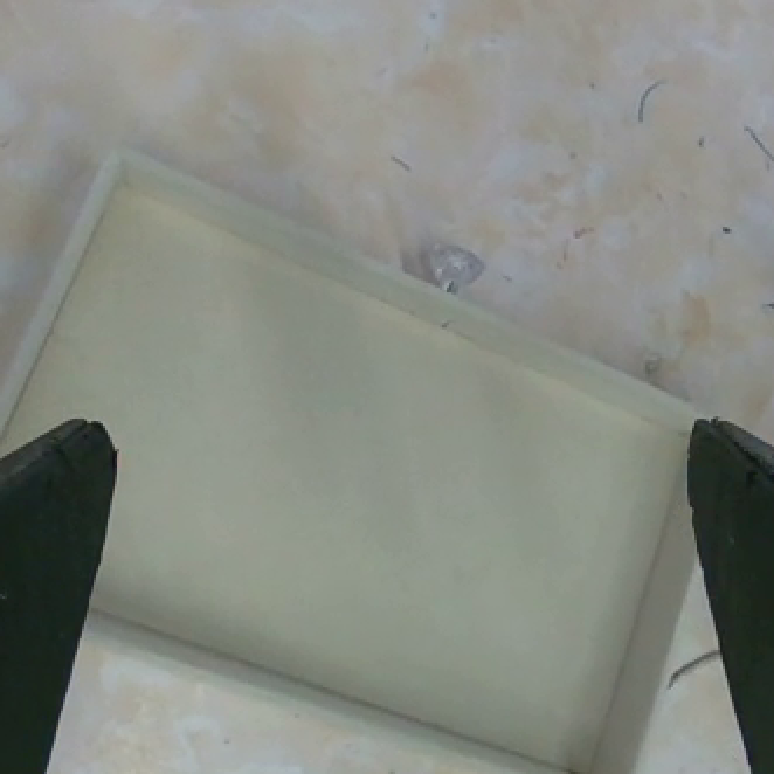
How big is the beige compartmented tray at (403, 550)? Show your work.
Real span ≈ 23.3 cm
Edges: (22, 353), (670, 639)
Span in the image = √((670 − 22)² + (639 − 353)²) = 708 px
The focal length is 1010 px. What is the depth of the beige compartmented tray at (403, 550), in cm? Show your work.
Distance = focal length × real span ÷ span in the image = 1010 × 23.3 ÷ 708 = 33.2 cm
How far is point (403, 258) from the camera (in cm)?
34.7
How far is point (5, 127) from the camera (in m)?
0.31
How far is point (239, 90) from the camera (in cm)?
33.5
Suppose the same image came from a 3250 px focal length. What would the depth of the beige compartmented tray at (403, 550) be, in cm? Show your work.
Distance = focal length × real span ÷ span in the image = 3250 × 23.3 ÷ 708 = 107.0 cm
